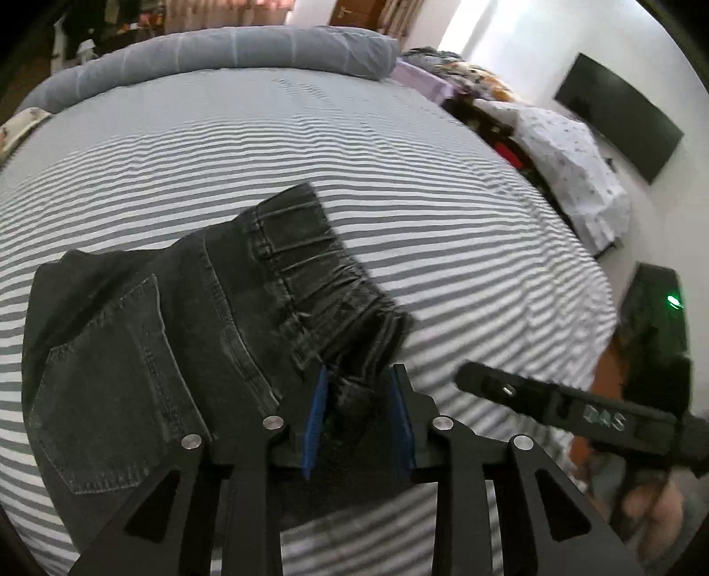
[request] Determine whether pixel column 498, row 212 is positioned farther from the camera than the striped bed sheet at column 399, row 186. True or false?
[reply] True.
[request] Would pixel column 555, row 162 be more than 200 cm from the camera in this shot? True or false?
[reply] False.
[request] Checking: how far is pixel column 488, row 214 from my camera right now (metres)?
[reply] 0.392 m.
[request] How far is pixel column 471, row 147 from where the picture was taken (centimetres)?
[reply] 61.2 cm.
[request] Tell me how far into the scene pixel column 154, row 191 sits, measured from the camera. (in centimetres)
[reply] 21.9 cm.
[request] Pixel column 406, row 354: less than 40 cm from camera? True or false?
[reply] True.
